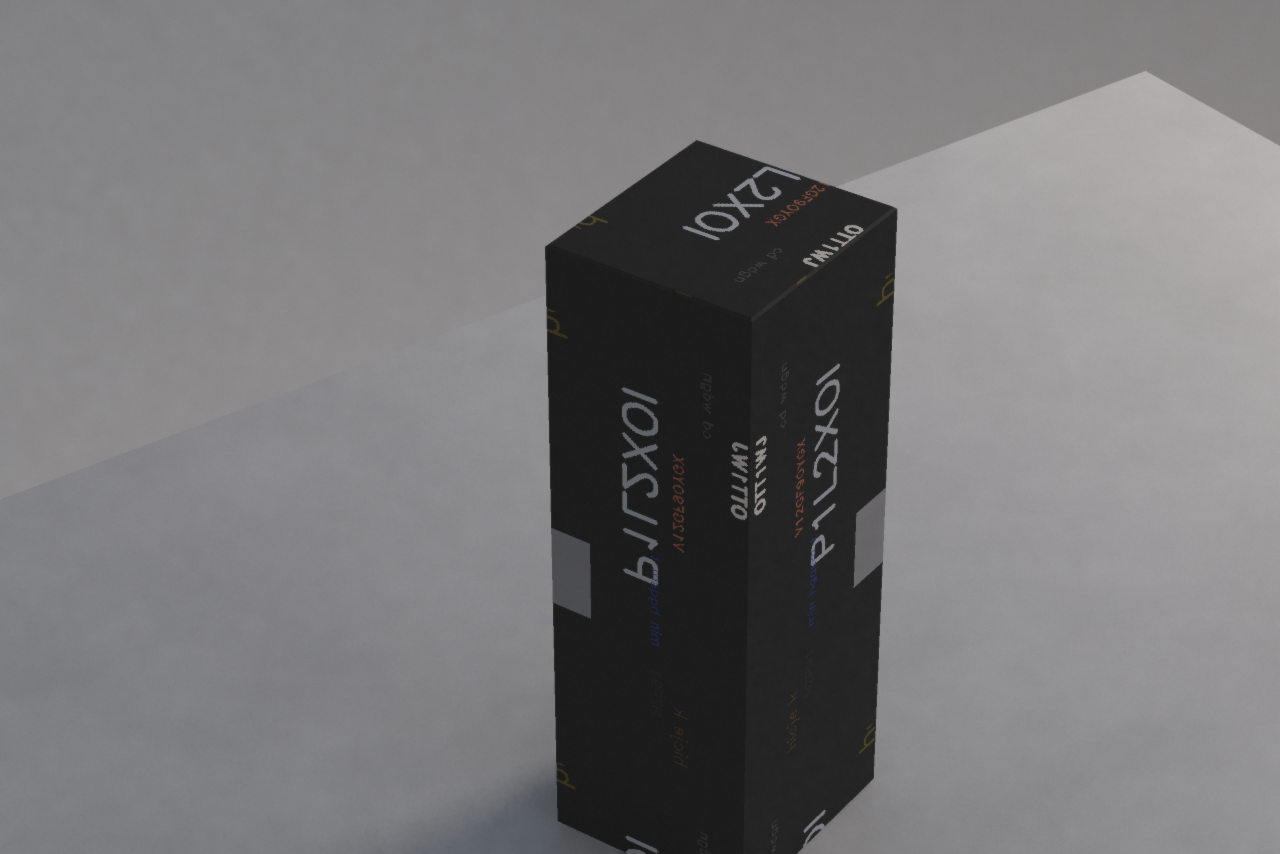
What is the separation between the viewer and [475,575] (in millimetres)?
1194

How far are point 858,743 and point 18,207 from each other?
182.8 cm

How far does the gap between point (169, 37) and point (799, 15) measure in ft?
1.787

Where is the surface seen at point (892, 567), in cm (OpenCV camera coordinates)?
(8.5, 4.8, 119.7)

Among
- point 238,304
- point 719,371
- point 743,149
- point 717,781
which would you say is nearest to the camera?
point 719,371

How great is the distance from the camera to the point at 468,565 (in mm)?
1199

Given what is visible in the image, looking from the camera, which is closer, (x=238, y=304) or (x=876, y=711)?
(x=876, y=711)

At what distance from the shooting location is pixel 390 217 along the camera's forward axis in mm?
2787

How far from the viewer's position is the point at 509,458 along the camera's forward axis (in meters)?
1.252

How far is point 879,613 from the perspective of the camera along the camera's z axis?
1.066 m

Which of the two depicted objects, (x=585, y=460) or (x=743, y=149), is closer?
(x=585, y=460)

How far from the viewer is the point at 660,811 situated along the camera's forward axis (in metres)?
1.055

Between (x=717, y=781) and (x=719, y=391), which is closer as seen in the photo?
(x=719, y=391)

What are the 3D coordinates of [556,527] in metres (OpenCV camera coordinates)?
(-0.024, 0.029, 1.023)

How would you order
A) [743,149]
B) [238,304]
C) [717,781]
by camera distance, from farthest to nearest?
1. [743,149]
2. [238,304]
3. [717,781]

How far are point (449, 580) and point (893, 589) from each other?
14.9 cm

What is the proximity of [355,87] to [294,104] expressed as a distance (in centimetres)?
5.7

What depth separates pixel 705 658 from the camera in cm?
101.1

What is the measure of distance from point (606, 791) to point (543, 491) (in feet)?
0.631

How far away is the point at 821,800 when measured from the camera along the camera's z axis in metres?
1.075

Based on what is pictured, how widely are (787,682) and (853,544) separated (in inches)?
1.77

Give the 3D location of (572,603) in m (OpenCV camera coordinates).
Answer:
(-0.020, 0.052, 1.034)

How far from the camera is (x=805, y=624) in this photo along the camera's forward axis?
102.6 cm
